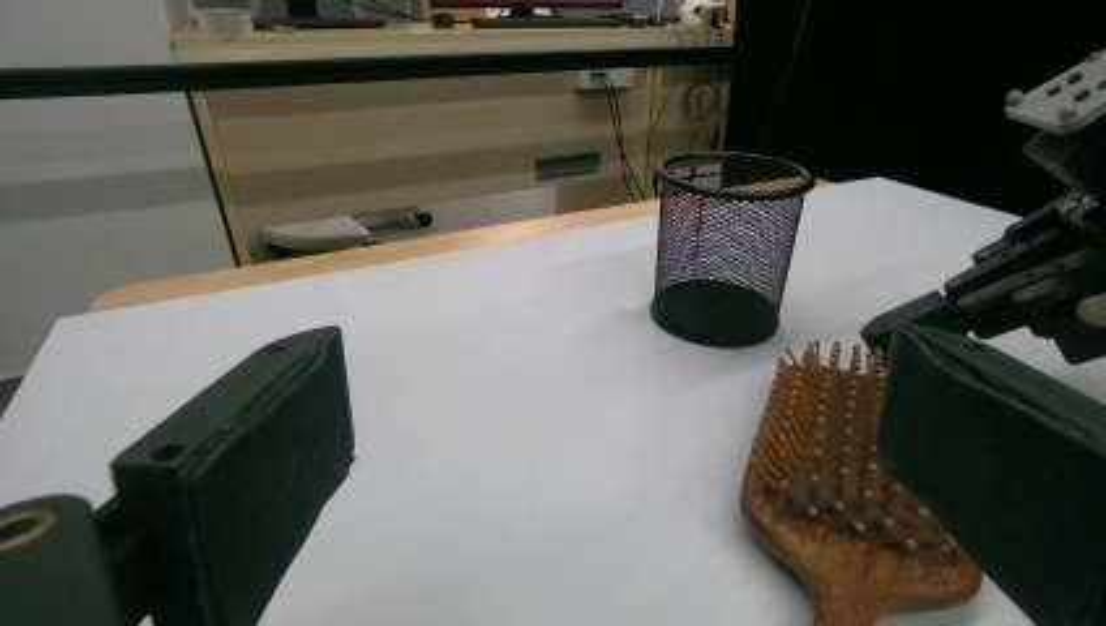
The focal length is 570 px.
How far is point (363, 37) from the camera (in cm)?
126.1
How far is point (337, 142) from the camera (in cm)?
134.4
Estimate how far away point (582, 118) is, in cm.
159.9
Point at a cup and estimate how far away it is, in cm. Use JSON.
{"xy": [731, 194], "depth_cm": 29.7}
